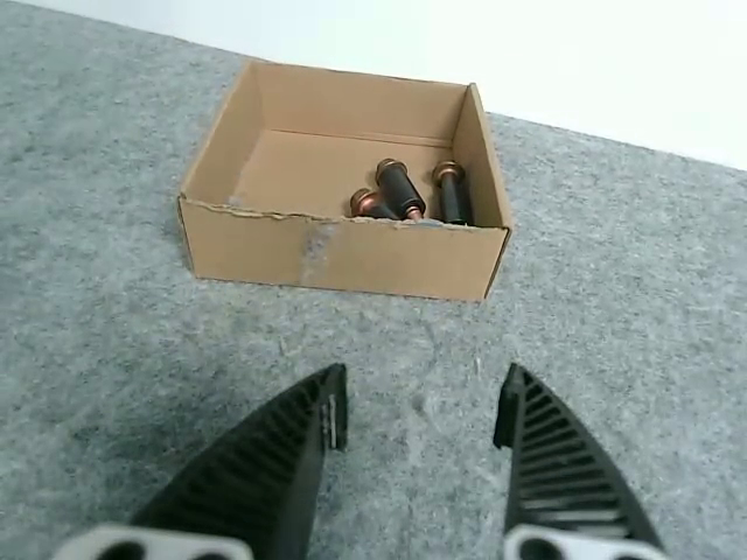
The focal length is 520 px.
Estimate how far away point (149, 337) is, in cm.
23.6
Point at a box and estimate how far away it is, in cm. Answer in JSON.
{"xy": [299, 137], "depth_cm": 36.5}
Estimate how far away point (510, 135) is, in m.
0.40
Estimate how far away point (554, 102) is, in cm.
41.6
